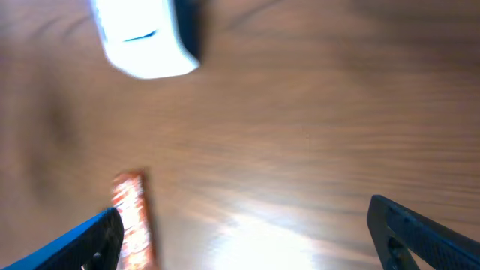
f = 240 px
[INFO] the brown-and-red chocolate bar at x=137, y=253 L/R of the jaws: left
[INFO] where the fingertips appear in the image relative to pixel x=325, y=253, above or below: above
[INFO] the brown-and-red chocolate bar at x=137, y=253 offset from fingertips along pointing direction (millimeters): 150
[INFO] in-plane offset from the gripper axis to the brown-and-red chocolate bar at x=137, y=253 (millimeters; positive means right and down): -132, 203
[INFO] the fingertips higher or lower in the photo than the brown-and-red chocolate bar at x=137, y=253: higher
